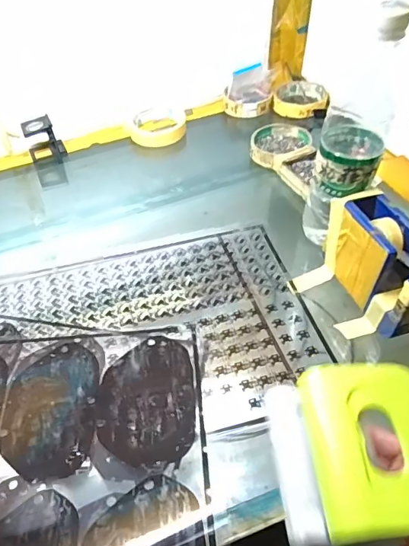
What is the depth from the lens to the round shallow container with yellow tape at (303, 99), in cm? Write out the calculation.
Edges: (272, 99), (328, 99)
True size across the view ≈ 9.4 cm
Size in pixels = 328 - 272 = 56 px
Focal length ≈ 440 px
Distance = focal length * true size / size in pixels = 440 * 9.4 / 56 = 73.9 cm
